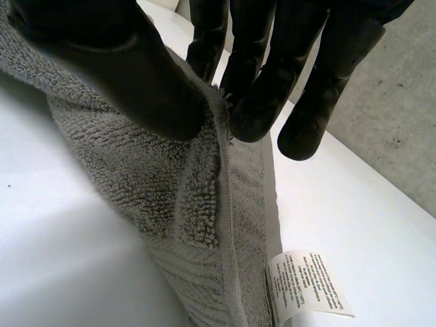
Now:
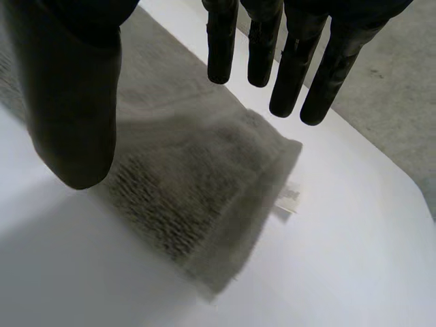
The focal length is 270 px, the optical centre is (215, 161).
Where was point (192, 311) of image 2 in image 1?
out of view
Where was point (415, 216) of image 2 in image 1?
out of view
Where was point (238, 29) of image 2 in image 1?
[338, 141]
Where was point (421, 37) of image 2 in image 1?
out of view
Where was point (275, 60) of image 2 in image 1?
[380, 174]
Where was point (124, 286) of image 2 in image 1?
out of view
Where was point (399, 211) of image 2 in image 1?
out of view
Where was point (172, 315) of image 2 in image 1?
out of view
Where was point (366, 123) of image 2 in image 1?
out of view
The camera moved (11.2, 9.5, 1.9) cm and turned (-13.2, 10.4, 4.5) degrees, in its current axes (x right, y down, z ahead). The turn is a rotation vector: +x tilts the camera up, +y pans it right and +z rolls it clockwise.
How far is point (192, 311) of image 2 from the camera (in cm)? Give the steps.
Same point in image 1: out of view, so can't triangulate
Depth by eye ~ 16.9 cm
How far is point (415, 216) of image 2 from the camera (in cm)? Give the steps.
Same point in image 1: out of view, so can't triangulate
Depth by eye ~ 44.7 cm
